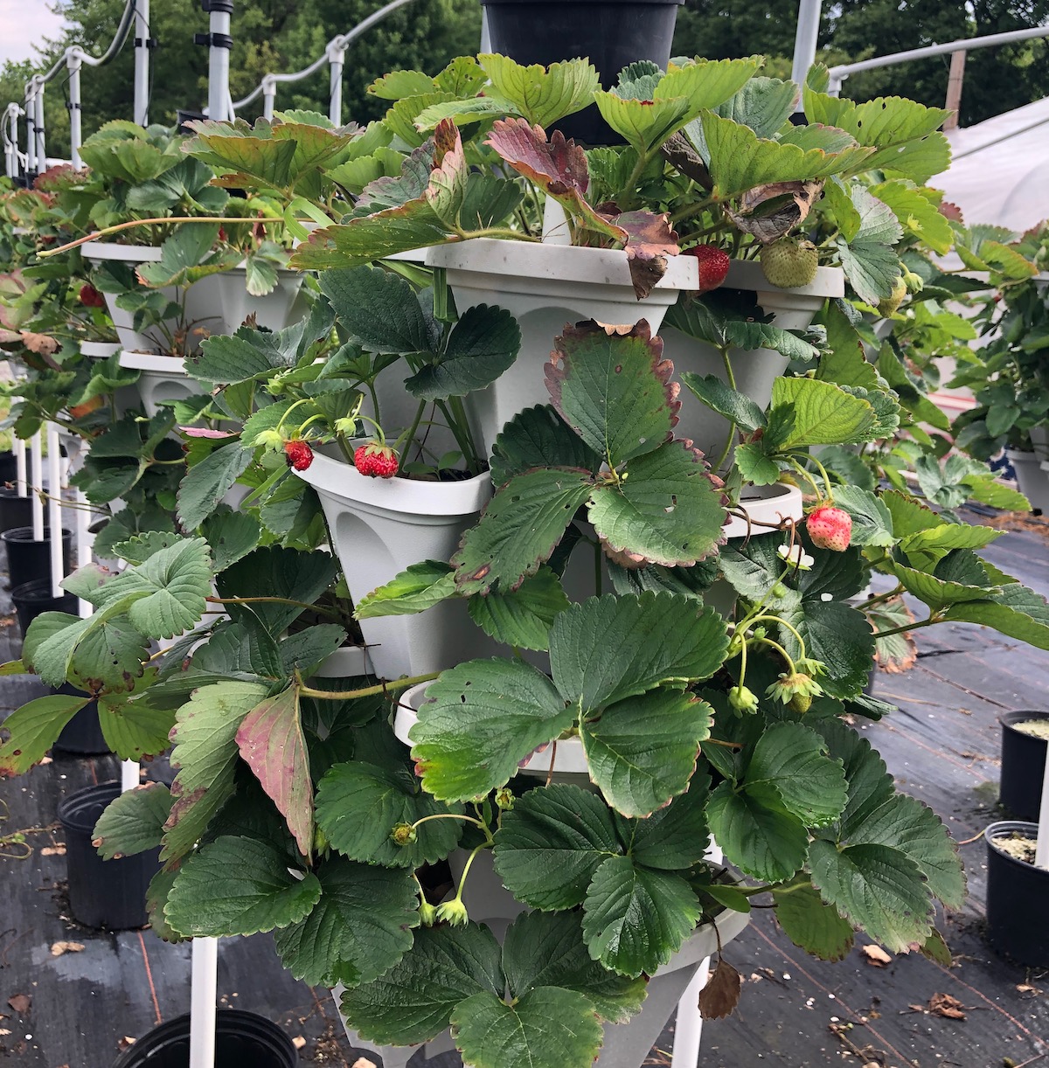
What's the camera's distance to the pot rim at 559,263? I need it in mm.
878
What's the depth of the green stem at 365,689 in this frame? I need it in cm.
97.0
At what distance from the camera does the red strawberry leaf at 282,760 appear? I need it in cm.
89.5
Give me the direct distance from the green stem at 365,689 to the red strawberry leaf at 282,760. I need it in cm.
9.0
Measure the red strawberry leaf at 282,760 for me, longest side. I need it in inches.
3.5
